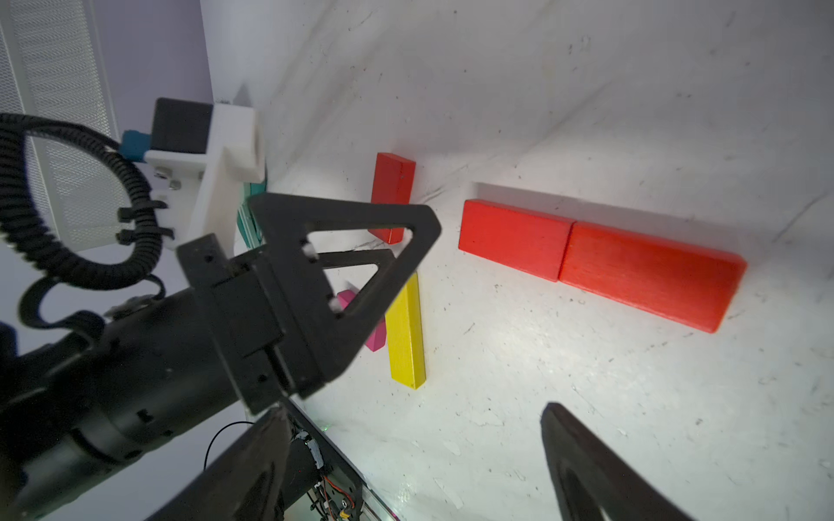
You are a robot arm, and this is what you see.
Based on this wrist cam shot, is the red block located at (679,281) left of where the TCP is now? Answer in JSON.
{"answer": false}
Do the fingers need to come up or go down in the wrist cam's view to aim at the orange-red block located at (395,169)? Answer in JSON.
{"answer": "up"}
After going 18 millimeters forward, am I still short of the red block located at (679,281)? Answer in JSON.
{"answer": true}
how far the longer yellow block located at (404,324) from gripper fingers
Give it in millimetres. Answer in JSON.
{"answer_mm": 139}
